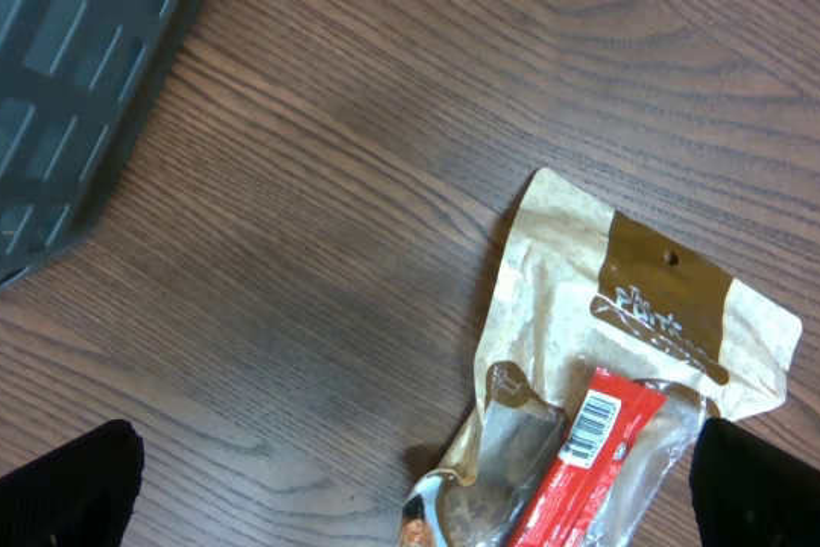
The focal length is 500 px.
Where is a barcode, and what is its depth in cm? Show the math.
Pixel: (600, 409)
Opposite edges: (575, 463), (607, 395)
Size in the image = √((607 - 575)² + (463 - 395)²) = 75 px
True size ≈ 3.2 cm
Depth = focal length · true size / size in the image = 500 · 3.2 / 75 = 21.3 cm
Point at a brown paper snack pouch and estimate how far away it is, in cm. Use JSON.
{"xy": [612, 301], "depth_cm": 21.2}
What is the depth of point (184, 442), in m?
0.259
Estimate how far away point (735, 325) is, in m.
0.236
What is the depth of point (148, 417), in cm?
25.9
